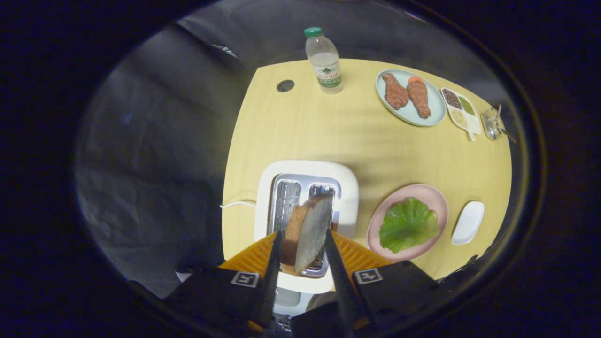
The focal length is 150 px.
Operator: The pale yellow wooden table at 328,131 is how far from the camera? Use millimetres.
Robot: 331 mm from the camera.
Operator: How far into the scene is the ruffled green lettuce leaf at 407,224, counting from the camera? Use millimetres.
Robot: Its depth is about 253 mm.
Operator: Which one is less deep in the scene, the spot at pixel 209,112 or the round pink plate at 434,197?
Robot: The round pink plate at 434,197 is the nearer one.
